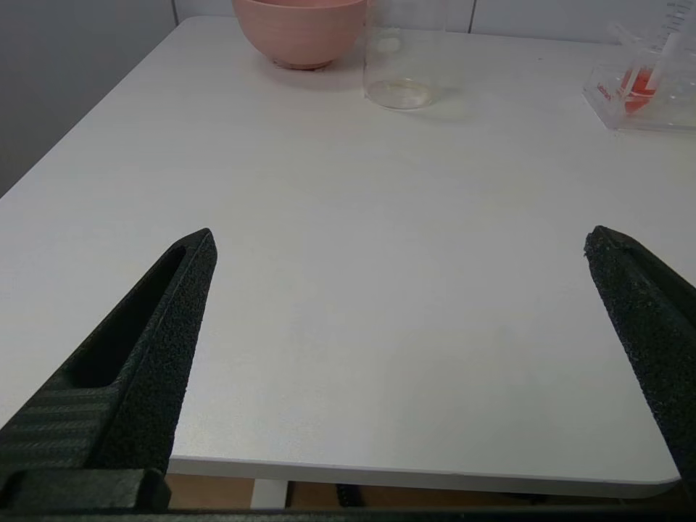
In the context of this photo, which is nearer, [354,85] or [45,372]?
[45,372]

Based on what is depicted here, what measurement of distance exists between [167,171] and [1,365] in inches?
7.04

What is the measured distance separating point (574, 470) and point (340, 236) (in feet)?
0.631

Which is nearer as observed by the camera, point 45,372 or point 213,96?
point 45,372

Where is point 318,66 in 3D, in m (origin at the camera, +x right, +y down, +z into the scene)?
(-0.032, -0.213, 0.510)

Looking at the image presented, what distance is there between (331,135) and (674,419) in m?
0.366

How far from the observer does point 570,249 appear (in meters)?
0.316

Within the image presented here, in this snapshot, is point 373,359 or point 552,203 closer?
point 373,359

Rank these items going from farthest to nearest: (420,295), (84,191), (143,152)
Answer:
(143,152) → (84,191) → (420,295)

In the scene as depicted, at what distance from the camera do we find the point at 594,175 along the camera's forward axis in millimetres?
381

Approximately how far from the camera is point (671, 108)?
44.2 cm

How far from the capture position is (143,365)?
0.265 feet

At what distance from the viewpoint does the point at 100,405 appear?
71mm

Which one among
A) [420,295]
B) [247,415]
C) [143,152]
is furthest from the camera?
[143,152]

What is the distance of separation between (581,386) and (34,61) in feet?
2.744

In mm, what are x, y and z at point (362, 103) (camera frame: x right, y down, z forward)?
(14, -154, 456)

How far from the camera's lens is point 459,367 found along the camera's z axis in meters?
0.249

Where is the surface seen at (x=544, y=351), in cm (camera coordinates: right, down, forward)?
(11.0, 5.1, 25.8)

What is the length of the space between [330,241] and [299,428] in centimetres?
13.2

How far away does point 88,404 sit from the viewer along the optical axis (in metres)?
0.072

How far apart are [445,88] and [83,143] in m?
0.342

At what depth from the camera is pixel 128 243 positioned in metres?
0.313

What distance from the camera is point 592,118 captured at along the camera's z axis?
44.4 cm
